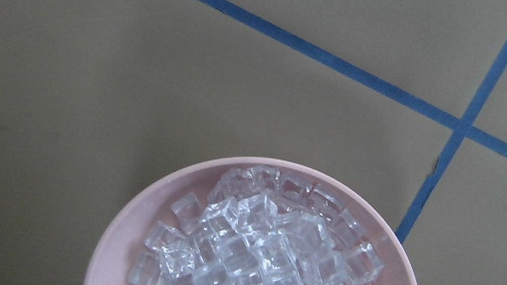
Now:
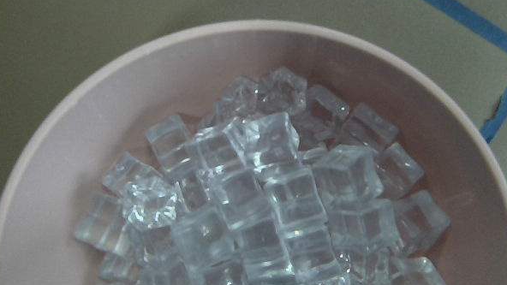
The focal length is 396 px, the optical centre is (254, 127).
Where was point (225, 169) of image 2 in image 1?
[226, 234]
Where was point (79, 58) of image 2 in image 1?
[121, 147]
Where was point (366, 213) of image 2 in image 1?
[325, 260]
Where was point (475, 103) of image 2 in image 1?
[418, 164]
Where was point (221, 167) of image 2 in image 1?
[224, 231]
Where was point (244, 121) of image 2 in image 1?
[238, 199]
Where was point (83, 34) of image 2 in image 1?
[123, 130]
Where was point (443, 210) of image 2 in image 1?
[379, 257]
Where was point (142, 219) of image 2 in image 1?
[172, 271]
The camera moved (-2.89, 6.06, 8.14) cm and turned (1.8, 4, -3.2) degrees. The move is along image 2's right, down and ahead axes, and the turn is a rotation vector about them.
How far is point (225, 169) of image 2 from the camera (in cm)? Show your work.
Same point in image 1: (226, 234)
Lens distortion: small
Without the rotation = (226, 234) rotated by (-1.8, -4, 3.2) degrees = (191, 246)
Parallax in y = 246 − 169 = 77 px
Pixels from centre = 246 − 127 = 119 px
Depth = (focal length × move down − pixels from centre × move ahead) ÷ parallax = (396 × 6.06 − 119 × 8.14) ÷ 77 = (2399.76 − 968.66) ÷ 77 = 1431.1 ÷ 77 = 18.6 cm
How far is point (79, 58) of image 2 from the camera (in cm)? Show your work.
Same point in image 1: (121, 147)
Lens distortion: small
Without the rotation = (121, 147) rotated by (-1.8, -4, 3.2) degrees = (88, 152)
Parallax in y = 152 − 58 = 94 px
Pixels from centre = 152 − 127 = 25 px
Depth = (focal length × move down − pixels from centre × move ahead) ÷ parallax = (396 × 6.06 − 25 × 8.14) ÷ 94 = (2399.76 − 203.5) ÷ 94 = 2196.26 ÷ 94 = 23.4 cm
